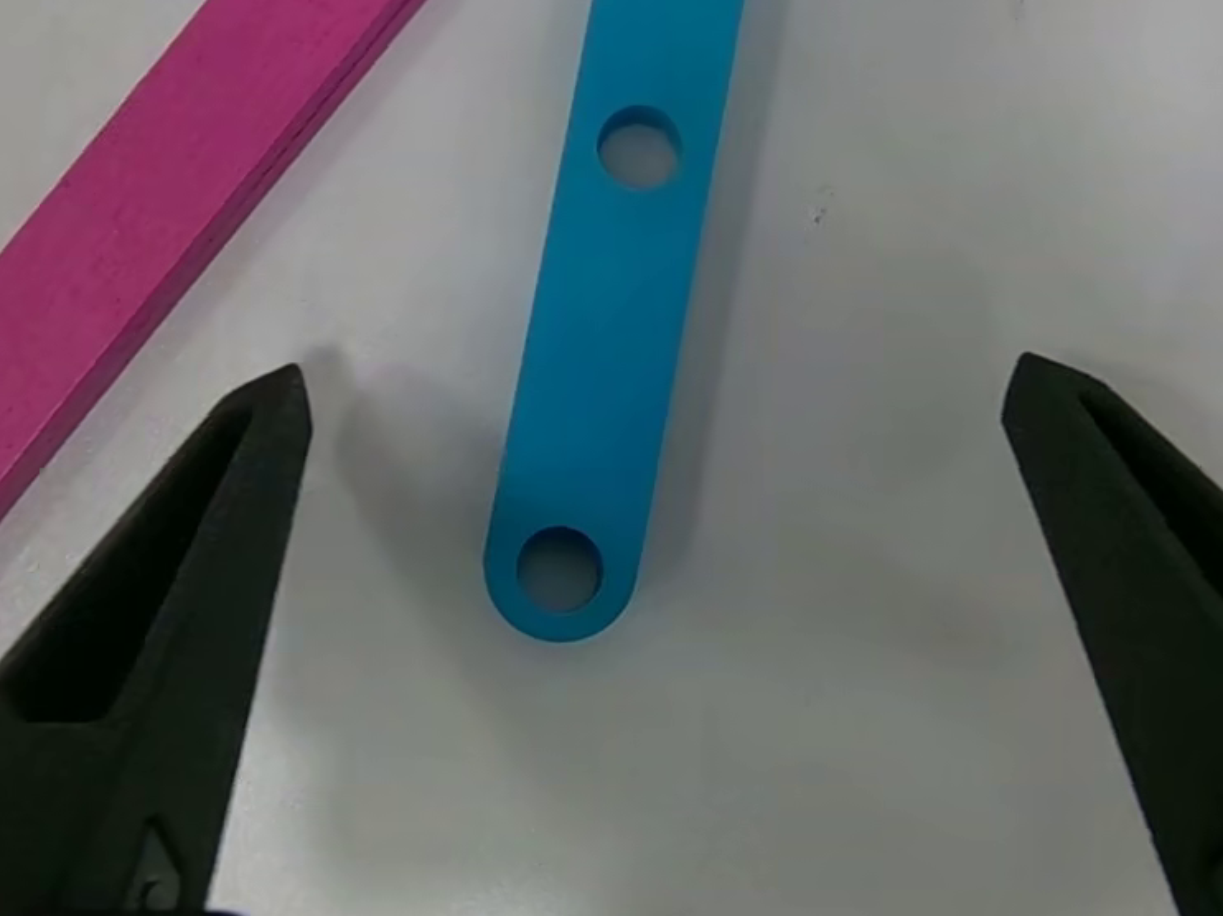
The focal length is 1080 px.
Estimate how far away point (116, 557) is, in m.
0.094
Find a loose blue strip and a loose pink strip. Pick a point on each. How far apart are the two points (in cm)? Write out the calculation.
Loose blue strip: pixel (617, 266), depth ~ 12.7 cm
Loose pink strip: pixel (89, 266), depth ~ 12.9 cm
Gap in the image plane ~ 6.4 cm
Depth gap = 12.9 - 12.7 = 0.2 cm
Distance = sqrt(gap in the image plane**2 + depth gap**2) = sqrt(6.4**2 + 0.2**2) = 6.4 cm
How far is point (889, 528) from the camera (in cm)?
13.3
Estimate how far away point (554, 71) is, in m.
0.137
